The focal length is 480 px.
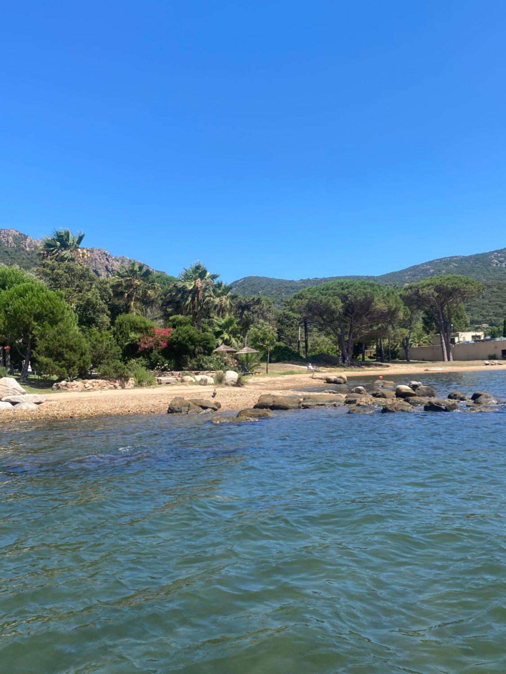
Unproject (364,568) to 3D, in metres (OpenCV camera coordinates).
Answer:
(1.28, 2.66, 5.55)

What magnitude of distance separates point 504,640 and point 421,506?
341 cm

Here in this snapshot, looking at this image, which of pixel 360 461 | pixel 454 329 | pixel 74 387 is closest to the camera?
pixel 360 461

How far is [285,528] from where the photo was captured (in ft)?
22.0

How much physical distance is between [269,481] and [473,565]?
432 centimetres

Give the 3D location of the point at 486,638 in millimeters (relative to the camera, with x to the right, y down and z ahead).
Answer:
(2030, 2618, 4191)

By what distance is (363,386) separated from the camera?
3362 centimetres

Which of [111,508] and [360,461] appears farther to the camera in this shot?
[360,461]

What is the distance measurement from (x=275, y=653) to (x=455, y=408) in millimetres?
17559

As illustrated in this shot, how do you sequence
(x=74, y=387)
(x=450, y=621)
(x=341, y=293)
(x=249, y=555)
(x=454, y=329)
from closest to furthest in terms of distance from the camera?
(x=450, y=621), (x=249, y=555), (x=74, y=387), (x=341, y=293), (x=454, y=329)

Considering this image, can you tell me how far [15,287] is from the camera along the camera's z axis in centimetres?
2841

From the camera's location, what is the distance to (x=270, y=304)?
66.6 metres

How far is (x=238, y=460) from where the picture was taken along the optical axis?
11125 mm

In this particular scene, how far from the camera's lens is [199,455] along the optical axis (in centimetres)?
1176

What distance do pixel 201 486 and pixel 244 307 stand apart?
53.8 metres

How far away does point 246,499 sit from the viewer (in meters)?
8.09

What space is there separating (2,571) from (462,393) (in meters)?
23.0

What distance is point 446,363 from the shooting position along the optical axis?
56.7 metres

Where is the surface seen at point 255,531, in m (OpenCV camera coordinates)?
(0.03, 2.68, 6.64)

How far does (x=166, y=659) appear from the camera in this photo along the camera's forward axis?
3.94 metres

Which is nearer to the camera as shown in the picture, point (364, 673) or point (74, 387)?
point (364, 673)

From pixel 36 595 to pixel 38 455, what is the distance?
24.1ft

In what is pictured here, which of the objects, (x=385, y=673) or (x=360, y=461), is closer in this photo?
(x=385, y=673)
